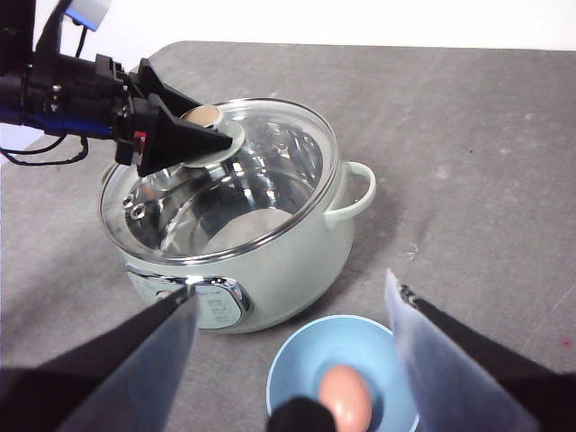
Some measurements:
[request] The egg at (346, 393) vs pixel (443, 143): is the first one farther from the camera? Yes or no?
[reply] no
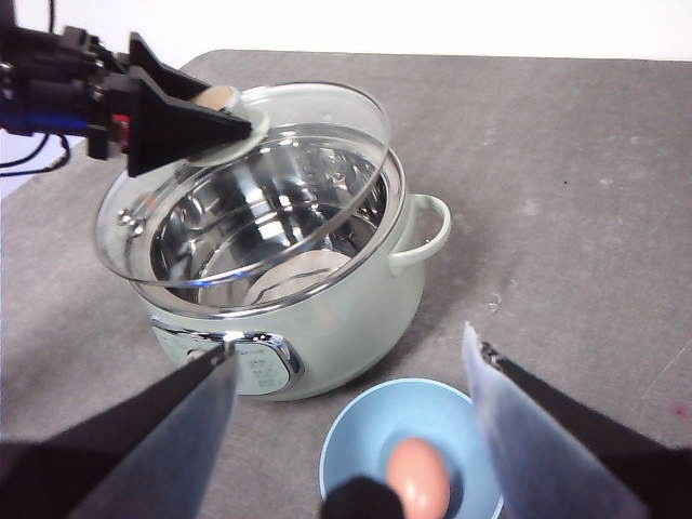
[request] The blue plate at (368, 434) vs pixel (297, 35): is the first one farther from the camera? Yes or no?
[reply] no
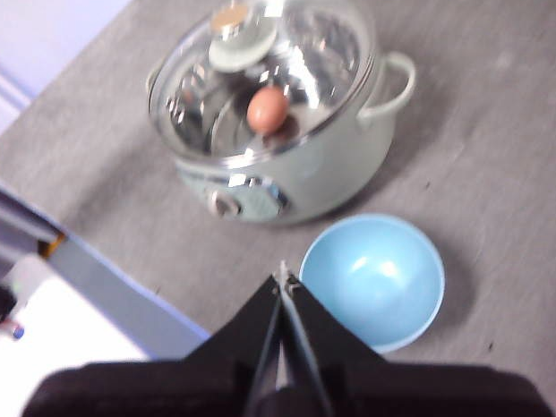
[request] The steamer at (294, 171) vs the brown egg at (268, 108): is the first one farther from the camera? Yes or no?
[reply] no
